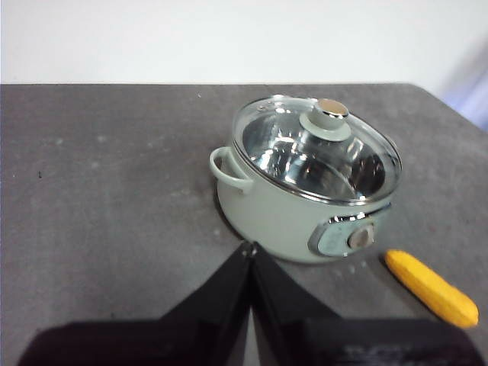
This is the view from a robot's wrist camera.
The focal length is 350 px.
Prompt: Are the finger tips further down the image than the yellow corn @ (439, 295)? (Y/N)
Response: N

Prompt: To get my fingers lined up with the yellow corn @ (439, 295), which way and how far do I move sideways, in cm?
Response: 24.6 cm to the right

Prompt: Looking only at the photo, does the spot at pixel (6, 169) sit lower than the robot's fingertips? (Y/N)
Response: N

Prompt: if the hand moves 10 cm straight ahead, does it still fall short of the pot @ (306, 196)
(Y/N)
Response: Y

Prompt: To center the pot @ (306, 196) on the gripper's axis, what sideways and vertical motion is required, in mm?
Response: 63 mm to the right, 77 mm down

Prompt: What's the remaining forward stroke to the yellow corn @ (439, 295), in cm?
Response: 25.6 cm

